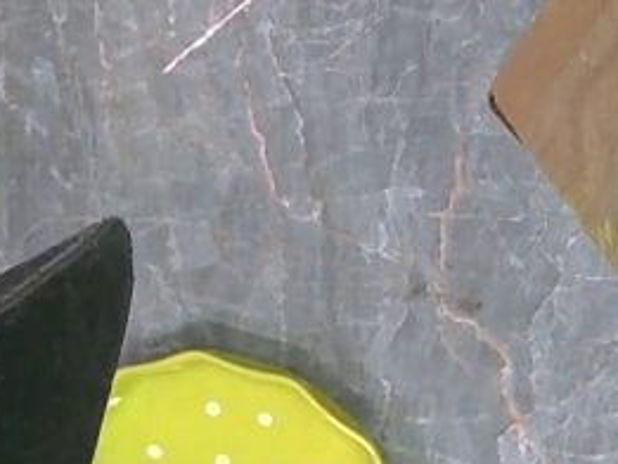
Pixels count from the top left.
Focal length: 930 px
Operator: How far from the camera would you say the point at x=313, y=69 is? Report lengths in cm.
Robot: Its depth is about 42.6 centimetres.
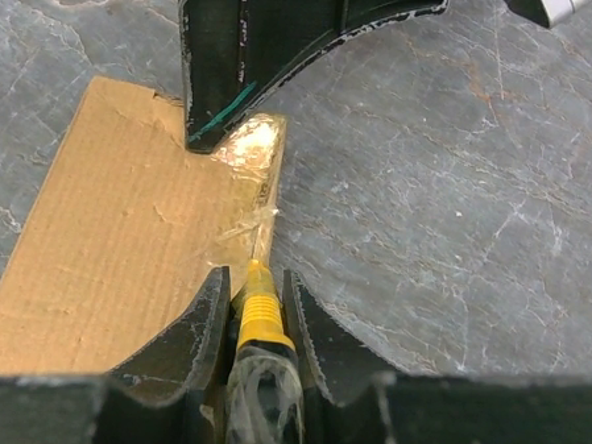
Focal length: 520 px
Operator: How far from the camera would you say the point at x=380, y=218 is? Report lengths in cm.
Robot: Its depth is about 28.1 centimetres.
